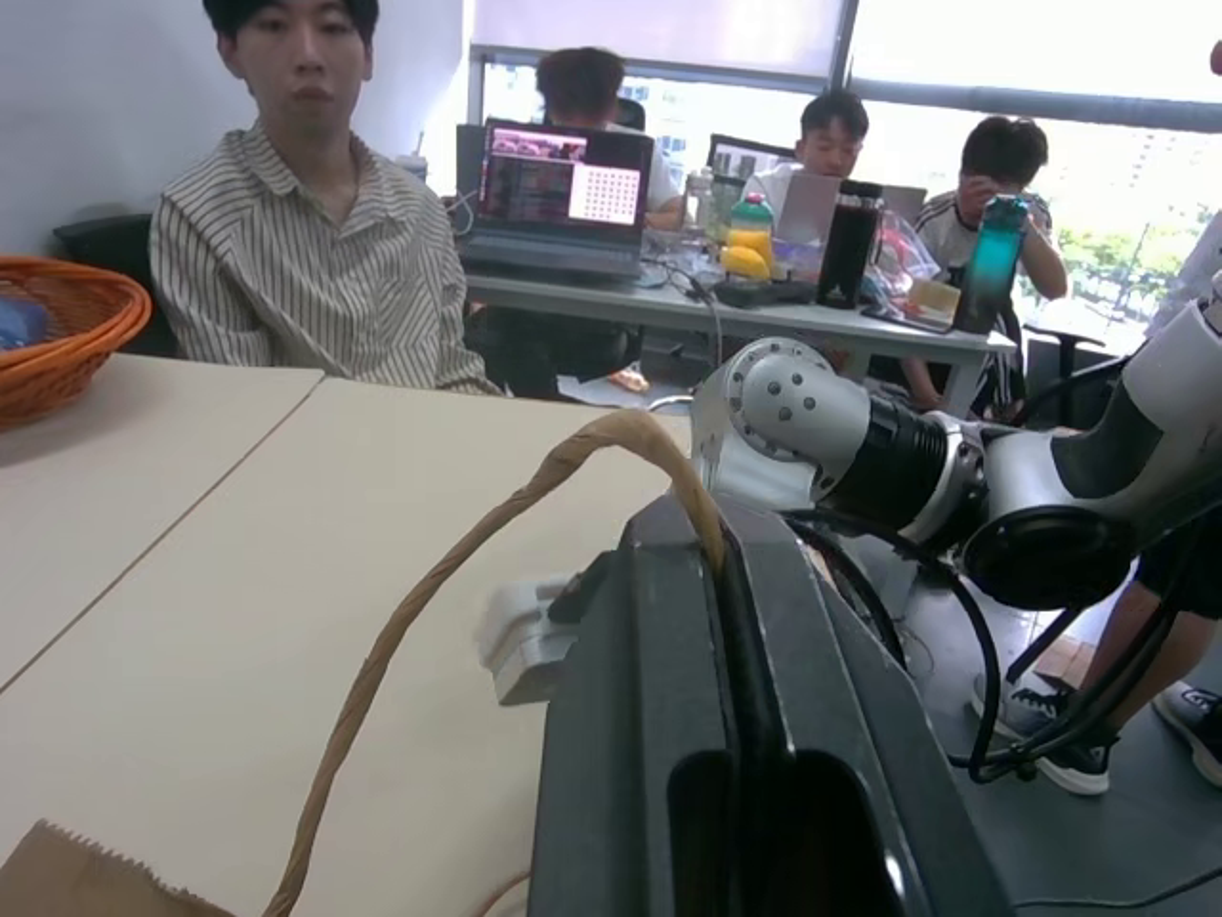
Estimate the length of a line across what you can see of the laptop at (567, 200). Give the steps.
Real size ≈ 29.1 cm
Endpoints: (479, 192), (645, 208)
Size in the image = √((645 - 479)² + (208 - 192)²) = 167 px
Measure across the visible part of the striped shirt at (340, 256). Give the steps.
Real size ≈ 36.9 cm
Endpoints: (151, 233), (460, 271)
Size in the image = √((460 - 151)² + (271 - 233)²) = 311 px
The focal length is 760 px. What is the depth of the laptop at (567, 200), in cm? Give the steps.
Depth = focal length · real size / size in the image = 760 · 29.1 / 167 = 132.4 cm
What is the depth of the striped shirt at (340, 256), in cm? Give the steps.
Depth = focal length · real size / size in the image = 760 · 36.9 / 311 = 90.2 cm
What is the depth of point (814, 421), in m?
0.333
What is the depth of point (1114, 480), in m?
0.309
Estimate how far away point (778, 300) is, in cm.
133.5
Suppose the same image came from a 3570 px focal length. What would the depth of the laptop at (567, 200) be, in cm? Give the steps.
Depth = focal length · real size / size in the image = 3570 · 29.1 / 167 = 622.1 cm
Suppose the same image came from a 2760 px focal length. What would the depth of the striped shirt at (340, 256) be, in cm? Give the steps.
Depth = focal length · real size / size in the image = 2760 · 36.9 / 311 = 327.5 cm
